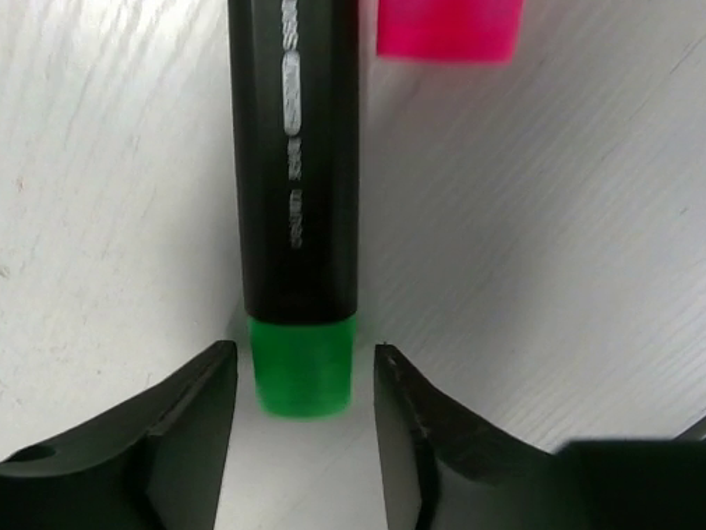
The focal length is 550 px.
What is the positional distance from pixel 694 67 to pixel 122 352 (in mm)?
156

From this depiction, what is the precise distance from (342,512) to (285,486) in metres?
0.025

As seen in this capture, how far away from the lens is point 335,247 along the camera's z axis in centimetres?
12.1

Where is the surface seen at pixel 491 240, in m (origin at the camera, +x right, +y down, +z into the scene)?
(0.034, -0.006, 0.139)

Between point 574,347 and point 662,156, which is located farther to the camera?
point 574,347

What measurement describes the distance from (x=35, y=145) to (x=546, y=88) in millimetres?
113

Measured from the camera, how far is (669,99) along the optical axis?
12.4 cm

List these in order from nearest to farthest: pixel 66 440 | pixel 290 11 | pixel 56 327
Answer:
1. pixel 66 440
2. pixel 290 11
3. pixel 56 327

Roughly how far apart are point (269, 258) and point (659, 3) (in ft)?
0.309

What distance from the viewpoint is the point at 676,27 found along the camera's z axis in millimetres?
116

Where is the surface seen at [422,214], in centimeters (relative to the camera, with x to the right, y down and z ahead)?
(1.7, -1.2, 13.4)

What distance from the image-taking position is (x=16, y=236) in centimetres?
13.1

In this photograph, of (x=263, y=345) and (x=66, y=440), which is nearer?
(x=66, y=440)

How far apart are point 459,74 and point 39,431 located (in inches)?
6.32

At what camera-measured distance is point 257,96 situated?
10.6 centimetres

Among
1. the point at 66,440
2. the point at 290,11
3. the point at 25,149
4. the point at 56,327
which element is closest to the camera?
the point at 66,440

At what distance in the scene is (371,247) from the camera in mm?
138

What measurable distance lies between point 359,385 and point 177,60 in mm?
100

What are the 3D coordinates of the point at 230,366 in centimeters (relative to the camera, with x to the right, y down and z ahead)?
(-3.2, 2.6, 14.1)

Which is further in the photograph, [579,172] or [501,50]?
[579,172]

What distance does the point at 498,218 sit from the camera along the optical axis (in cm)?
13.6

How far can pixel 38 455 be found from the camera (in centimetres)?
7.0

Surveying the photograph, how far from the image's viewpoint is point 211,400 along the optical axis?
0.118m
